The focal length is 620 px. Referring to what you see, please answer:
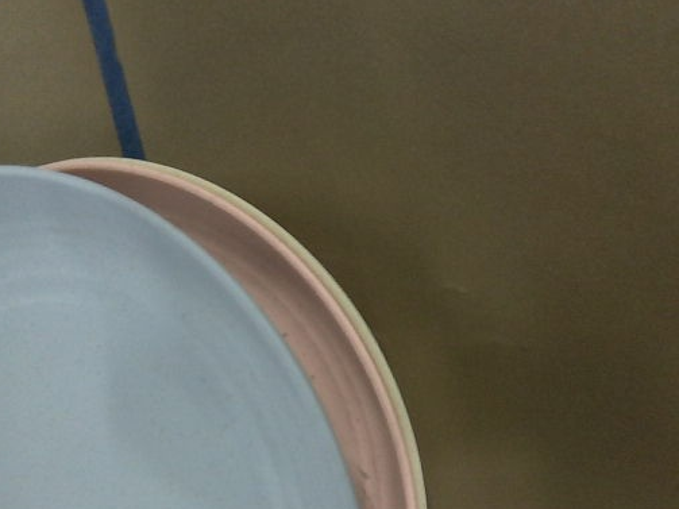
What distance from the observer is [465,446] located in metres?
0.196

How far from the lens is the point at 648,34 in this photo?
0.178m

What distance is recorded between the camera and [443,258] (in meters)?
0.197

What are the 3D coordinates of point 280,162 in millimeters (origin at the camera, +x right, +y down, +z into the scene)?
(-20, -32, 215)

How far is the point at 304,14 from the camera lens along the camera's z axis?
21.0 cm

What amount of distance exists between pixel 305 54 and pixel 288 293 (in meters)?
0.082

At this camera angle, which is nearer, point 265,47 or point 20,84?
point 265,47

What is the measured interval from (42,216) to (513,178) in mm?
141

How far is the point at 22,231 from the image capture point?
7.31 inches

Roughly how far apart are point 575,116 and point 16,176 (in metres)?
0.162

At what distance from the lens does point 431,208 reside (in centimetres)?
19.9

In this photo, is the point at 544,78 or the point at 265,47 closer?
the point at 544,78

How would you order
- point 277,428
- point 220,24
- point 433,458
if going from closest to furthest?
point 277,428 < point 433,458 < point 220,24

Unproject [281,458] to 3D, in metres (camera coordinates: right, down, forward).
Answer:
(-0.016, 0.058, 0.175)

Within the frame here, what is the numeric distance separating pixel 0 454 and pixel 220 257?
0.102m

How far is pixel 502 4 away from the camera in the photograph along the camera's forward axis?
0.623 feet

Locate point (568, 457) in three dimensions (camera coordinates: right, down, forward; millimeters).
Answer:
(69, 61, 188)

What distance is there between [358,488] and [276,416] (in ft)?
0.118

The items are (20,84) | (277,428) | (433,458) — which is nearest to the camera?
(277,428)

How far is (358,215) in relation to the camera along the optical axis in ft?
0.676

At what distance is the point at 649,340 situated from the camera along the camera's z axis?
181 millimetres

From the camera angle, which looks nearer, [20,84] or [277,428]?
[277,428]

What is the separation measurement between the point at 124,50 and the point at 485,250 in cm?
15.2
